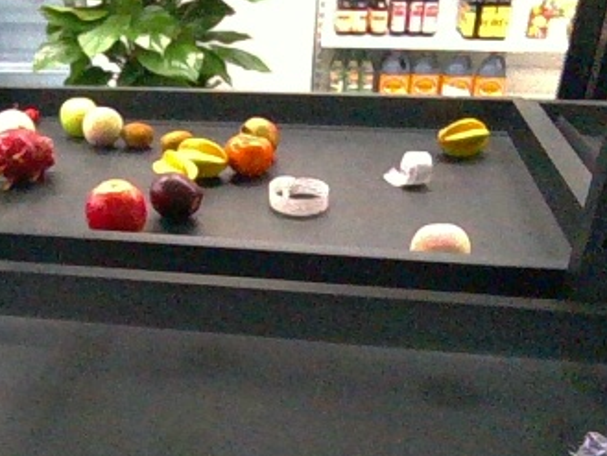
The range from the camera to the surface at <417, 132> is 1.55 meters.
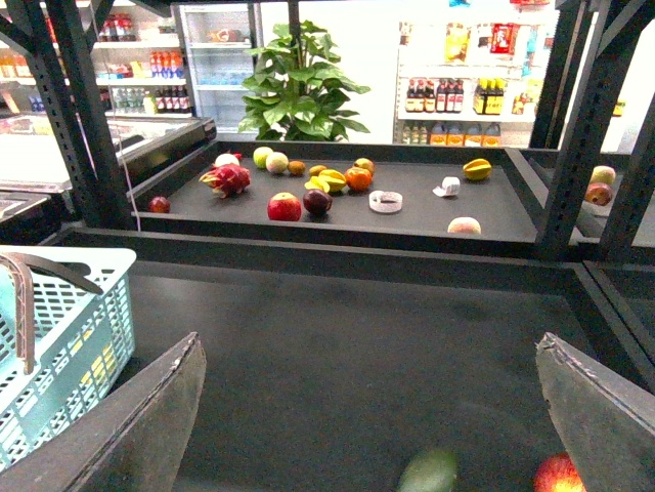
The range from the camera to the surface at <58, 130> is 0.90 meters.
